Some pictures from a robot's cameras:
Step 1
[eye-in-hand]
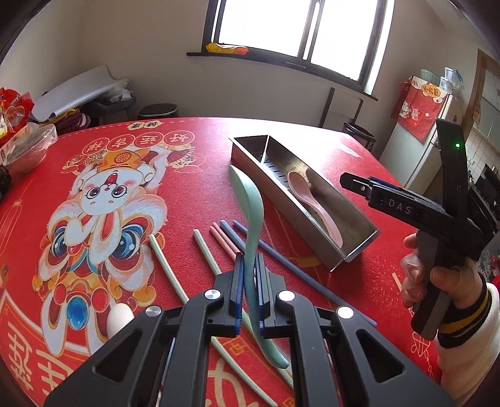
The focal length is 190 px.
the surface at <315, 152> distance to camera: 451 mm
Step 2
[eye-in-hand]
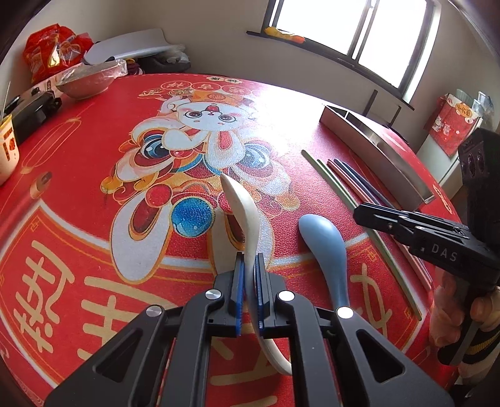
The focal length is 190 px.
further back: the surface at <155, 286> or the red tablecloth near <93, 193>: The red tablecloth near <93, 193>
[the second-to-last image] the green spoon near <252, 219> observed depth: 123 mm
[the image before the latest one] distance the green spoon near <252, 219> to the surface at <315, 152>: 397 mm
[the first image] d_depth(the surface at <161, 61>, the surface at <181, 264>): 612 mm
